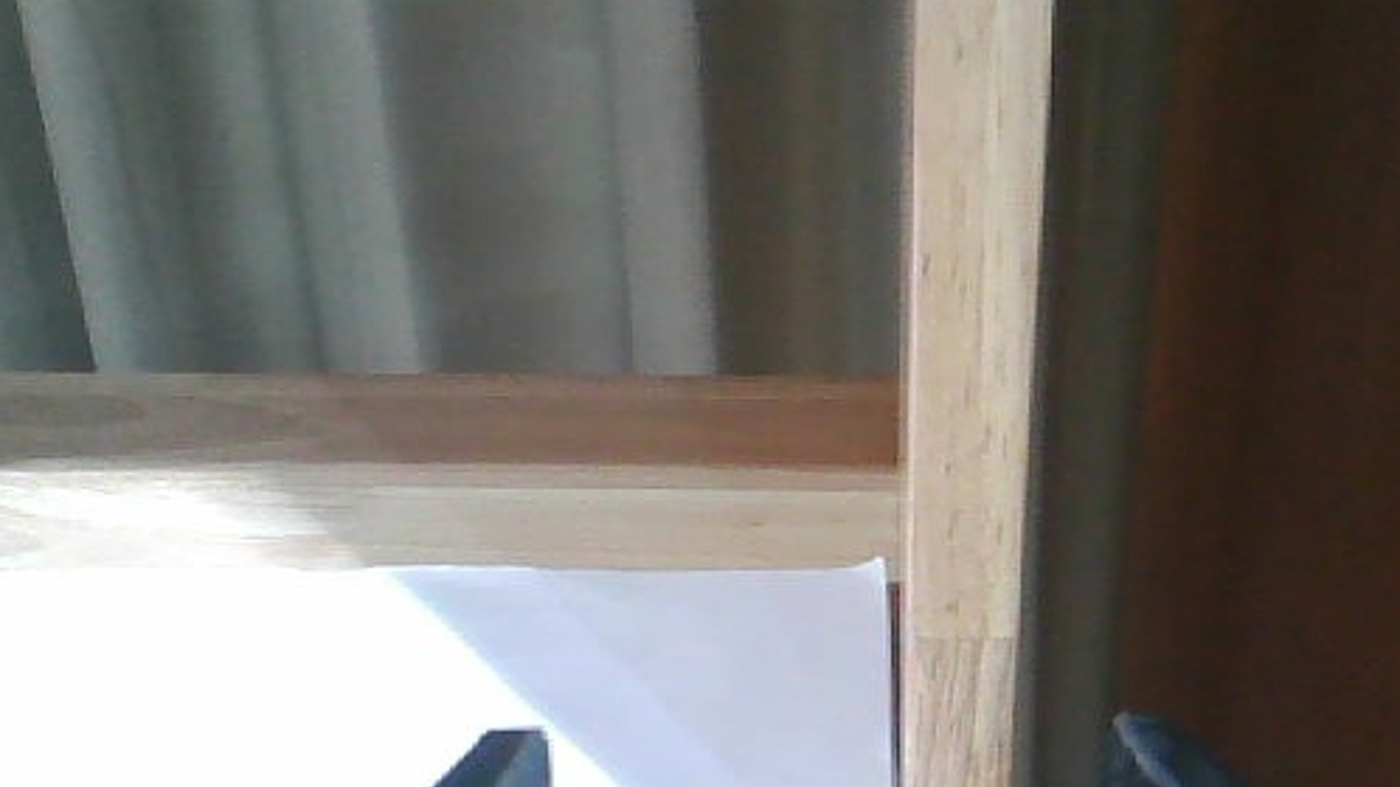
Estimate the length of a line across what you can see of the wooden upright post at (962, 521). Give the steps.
Actual span ≈ 1.7 cm
Edge pixels: (902, 520), (1025, 523)
Span in the image = √((1025 - 902)² + (523 - 520)²) = 123 px
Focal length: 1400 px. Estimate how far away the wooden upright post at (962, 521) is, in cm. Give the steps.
Distance from the camera = focal length · actual span / span in the image = 1400 · 1.7 / 123 = 19.3 cm
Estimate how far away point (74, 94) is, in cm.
56.4
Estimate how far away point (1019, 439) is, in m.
0.181
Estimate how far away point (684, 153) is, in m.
0.578
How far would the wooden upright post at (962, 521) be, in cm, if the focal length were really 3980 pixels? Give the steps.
Distance from the camera = focal length · actual span / span in the image = 3980 · 1.7 / 123 = 55.0 cm
